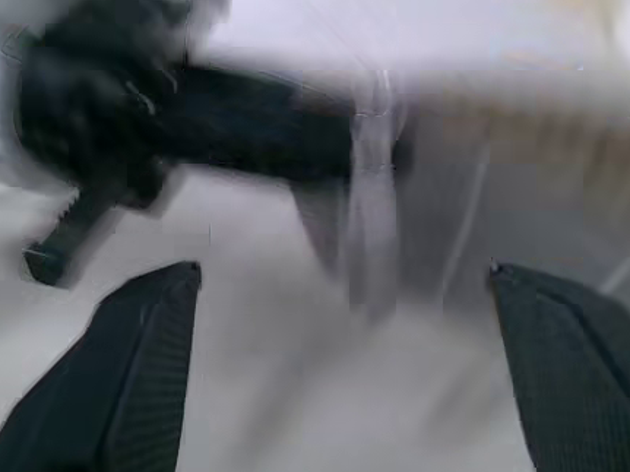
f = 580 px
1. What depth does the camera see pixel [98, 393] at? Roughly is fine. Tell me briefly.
The camera is 0.06 metres from pixel [98, 393].
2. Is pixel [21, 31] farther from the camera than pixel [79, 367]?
yep
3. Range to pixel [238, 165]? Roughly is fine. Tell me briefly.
Somewhere near 0.16 metres.
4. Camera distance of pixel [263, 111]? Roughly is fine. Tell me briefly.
The depth is 0.16 metres.
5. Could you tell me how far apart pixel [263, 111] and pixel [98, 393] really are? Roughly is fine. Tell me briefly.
Approximately 0.11 metres.
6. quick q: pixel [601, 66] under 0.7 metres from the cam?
yep
